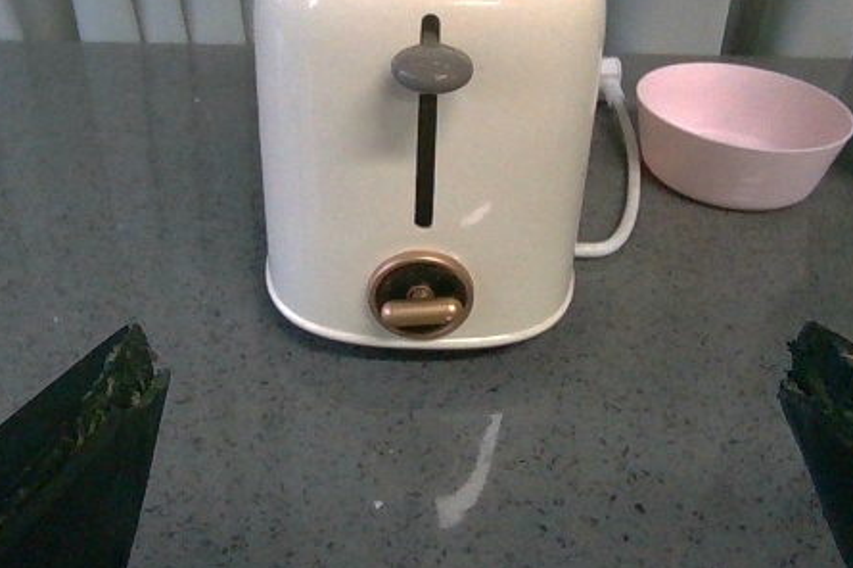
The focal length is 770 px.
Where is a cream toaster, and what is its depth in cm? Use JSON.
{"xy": [426, 58], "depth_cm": 21.7}
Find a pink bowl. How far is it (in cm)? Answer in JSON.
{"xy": [708, 152], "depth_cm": 39.3}
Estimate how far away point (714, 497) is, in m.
0.25
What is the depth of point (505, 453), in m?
0.27
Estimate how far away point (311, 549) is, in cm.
23.4
